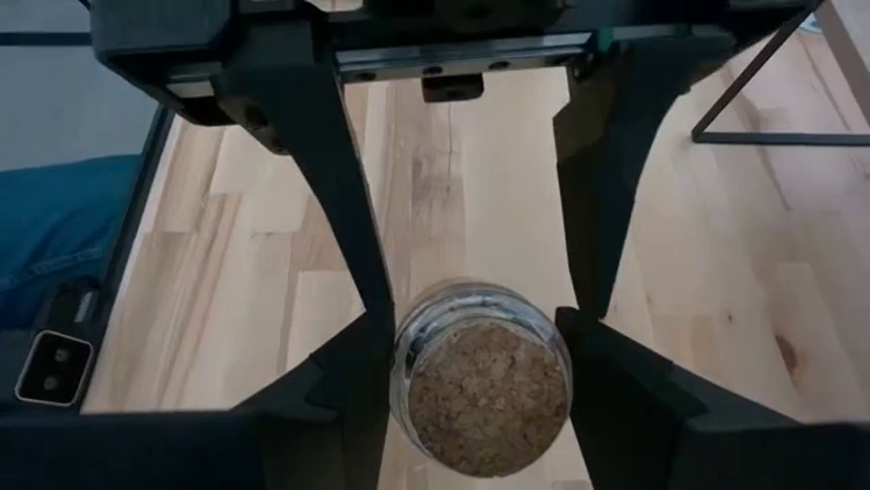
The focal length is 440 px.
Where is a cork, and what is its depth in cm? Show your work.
Location: (487, 394)
Opposite edges: (421, 360), (554, 440)
Span in the image = sqrt((554 - 421)**2 + (440 - 360)**2) = 155 px
True span ~ 3.0 cm
Depth = focal length * true span / span in the image = 440 * 3.0 / 155 = 8.5 cm
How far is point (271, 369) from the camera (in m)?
0.315
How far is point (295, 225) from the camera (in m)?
0.366
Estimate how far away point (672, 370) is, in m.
0.072
